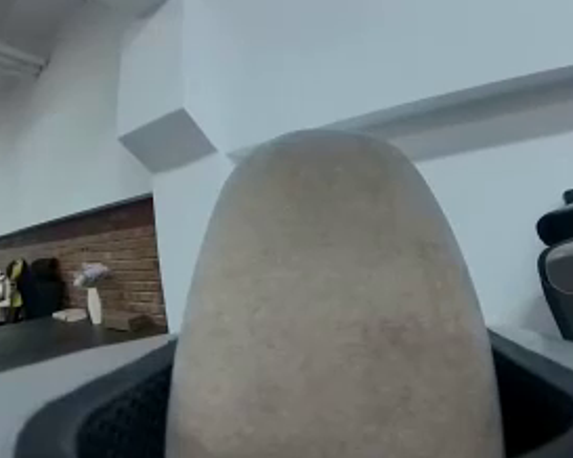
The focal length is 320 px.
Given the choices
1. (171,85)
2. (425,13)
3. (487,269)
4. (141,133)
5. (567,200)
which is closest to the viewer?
(567,200)

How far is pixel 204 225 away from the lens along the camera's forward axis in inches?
45.96

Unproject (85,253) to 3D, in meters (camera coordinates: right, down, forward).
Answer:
(-1.401, 0.199, 2.087)

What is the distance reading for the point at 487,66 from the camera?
660 millimetres

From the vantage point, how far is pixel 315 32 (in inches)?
35.81

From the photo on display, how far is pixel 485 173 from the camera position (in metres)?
0.825

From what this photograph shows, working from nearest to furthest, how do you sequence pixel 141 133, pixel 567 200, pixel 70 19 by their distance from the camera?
pixel 567 200 < pixel 141 133 < pixel 70 19

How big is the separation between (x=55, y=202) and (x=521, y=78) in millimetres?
2648

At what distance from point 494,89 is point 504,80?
2.27 inches

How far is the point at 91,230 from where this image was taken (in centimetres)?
202.1

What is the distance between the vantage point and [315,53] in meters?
0.916

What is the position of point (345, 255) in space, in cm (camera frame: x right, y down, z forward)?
(1.5, 0.7, 8.2)

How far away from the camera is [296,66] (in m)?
0.953

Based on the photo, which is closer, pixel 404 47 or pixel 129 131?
pixel 404 47

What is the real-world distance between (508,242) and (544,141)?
12.84 inches

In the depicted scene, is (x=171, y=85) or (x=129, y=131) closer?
(x=171, y=85)

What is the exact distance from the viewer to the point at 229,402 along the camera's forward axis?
0.251 feet

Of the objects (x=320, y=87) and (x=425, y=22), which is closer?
(x=425, y=22)

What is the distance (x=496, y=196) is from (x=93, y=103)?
213.3cm

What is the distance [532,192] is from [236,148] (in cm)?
98.2

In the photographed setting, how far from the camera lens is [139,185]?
4.843 feet

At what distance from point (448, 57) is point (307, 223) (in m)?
0.889

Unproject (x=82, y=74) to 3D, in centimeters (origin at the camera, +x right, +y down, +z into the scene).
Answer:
(-139.9, -97.1, 181.4)
